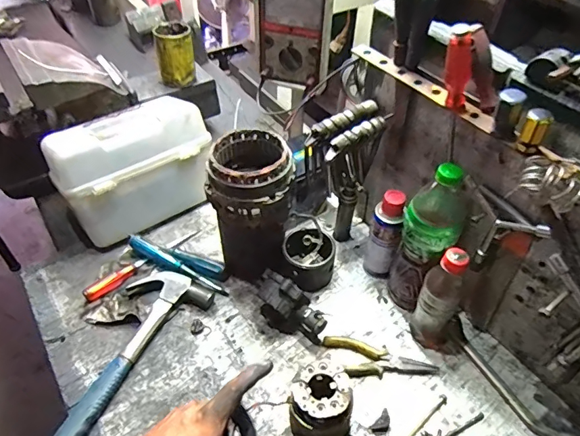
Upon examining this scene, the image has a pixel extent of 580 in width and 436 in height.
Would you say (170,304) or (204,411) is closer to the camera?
(204,411)

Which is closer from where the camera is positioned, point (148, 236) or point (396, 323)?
point (396, 323)

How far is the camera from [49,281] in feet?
2.55

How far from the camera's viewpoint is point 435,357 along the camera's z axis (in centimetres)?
69.0

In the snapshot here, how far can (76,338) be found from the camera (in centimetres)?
70.4

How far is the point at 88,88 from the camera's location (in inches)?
32.72

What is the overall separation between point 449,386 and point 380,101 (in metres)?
0.44

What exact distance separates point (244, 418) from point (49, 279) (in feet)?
1.57

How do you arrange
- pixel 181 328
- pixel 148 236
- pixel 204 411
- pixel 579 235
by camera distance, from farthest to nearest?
pixel 148 236, pixel 181 328, pixel 579 235, pixel 204 411

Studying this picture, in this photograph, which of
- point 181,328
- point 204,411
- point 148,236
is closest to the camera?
point 204,411

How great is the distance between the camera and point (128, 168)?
773 millimetres

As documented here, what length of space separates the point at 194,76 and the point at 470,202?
0.66 meters

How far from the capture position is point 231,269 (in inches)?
30.33

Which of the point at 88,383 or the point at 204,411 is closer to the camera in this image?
the point at 204,411

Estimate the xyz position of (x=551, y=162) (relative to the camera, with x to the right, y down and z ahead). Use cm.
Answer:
(26.4, -5.6, 45.3)

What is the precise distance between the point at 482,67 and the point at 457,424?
18.35 inches

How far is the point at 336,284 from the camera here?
2.570 ft

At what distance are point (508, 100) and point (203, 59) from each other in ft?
3.51

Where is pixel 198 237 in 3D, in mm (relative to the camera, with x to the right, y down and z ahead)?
(-173, 38, 851)

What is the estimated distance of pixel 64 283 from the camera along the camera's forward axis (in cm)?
77.4

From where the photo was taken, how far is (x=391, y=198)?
68.7 cm

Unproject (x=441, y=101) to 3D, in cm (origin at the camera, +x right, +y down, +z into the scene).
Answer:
(18.6, -14.3, 55.2)

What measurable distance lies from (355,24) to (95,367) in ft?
3.56
